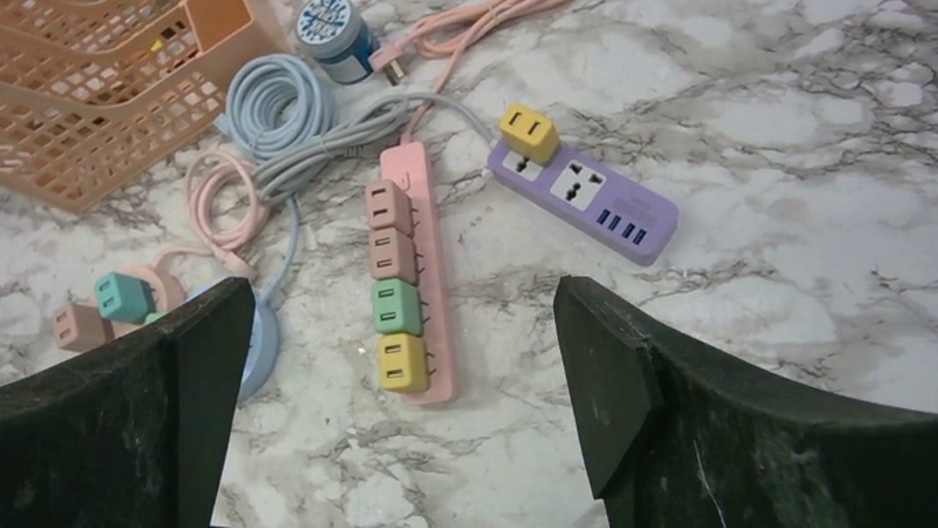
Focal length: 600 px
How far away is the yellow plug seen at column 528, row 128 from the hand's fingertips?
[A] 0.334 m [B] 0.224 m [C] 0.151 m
[A] 0.334 m
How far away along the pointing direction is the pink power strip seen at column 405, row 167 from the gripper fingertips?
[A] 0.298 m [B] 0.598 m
[A] 0.298 m
